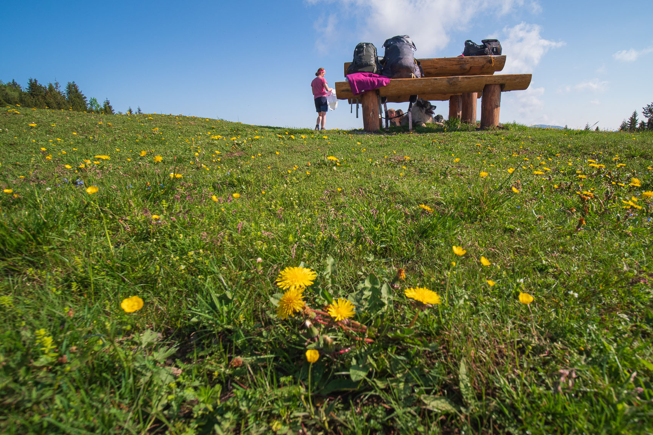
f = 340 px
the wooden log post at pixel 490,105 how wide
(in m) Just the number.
0.27
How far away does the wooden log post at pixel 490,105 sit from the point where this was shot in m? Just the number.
4.50
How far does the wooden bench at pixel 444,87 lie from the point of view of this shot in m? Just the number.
4.39
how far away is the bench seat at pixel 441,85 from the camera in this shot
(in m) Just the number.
4.38
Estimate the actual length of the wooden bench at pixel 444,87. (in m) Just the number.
2.61
